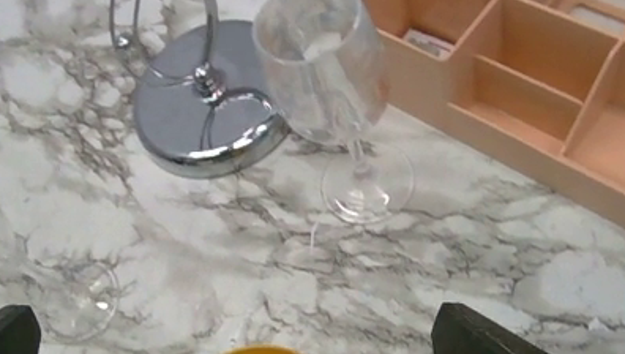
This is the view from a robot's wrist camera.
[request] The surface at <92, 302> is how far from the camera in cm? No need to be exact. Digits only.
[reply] 52
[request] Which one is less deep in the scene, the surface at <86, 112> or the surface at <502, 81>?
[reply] surface at <502, 81>
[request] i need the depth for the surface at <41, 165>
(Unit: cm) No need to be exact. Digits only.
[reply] 60
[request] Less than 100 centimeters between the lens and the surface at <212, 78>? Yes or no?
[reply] Yes
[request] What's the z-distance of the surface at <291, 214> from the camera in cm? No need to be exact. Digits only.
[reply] 51
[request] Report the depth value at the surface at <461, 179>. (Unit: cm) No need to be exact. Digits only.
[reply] 49
